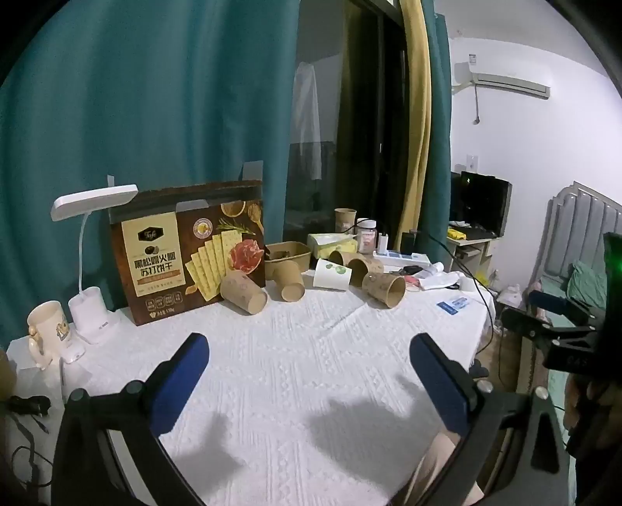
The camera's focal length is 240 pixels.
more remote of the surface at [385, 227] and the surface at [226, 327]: surface at [385, 227]
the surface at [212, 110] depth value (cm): 47.2
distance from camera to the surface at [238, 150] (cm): 54.2
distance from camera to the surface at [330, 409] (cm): 28.0
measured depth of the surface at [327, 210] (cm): 148.9
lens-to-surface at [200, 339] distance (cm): 10.2
